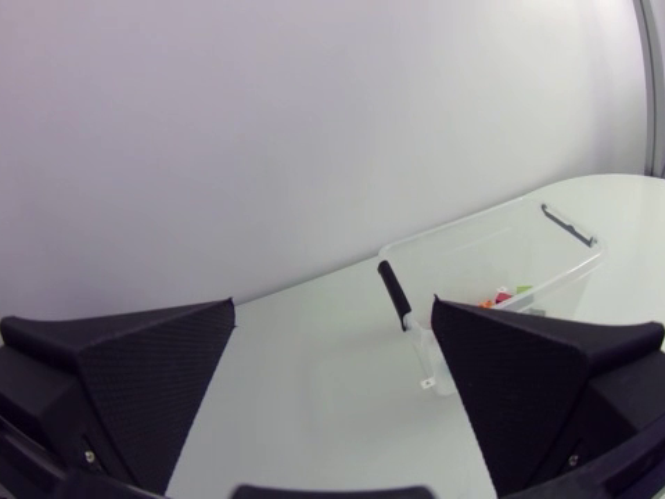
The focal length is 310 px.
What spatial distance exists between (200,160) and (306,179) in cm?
22.6

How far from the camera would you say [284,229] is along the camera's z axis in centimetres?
68.7

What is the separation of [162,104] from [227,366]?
21.10 inches

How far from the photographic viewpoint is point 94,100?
0.456 metres

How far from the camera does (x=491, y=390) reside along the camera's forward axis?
6.8 centimetres

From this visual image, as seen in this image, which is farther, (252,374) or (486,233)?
(252,374)

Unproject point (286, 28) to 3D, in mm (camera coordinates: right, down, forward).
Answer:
(-89, -415, 482)

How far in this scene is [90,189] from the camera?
1.778ft

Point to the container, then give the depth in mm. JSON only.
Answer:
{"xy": [553, 257], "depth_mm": 408}

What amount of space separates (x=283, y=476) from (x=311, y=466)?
4.3cm

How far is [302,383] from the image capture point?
50.0 cm

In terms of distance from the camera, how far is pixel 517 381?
0.191 ft

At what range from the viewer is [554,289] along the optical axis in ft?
0.933

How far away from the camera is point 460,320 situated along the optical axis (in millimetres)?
84

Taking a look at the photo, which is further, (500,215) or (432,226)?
(432,226)

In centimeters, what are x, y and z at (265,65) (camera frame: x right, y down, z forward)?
(-12.8, -34.6, 51.2)

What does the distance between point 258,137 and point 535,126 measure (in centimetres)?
72.6

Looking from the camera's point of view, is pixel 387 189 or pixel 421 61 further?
pixel 387 189
